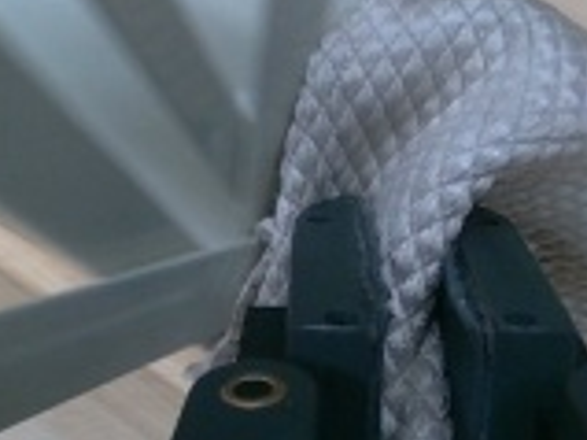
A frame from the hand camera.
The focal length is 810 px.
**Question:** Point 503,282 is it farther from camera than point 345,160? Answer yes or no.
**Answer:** no

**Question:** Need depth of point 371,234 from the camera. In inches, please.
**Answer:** 3.7 inches

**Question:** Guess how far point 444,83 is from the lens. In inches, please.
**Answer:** 4.0 inches

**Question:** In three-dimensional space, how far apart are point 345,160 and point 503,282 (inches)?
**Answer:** 1.1 inches

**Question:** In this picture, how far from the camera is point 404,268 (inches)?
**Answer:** 3.6 inches

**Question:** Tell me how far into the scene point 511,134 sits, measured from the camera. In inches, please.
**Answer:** 3.7 inches

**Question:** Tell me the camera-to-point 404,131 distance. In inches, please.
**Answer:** 4.0 inches

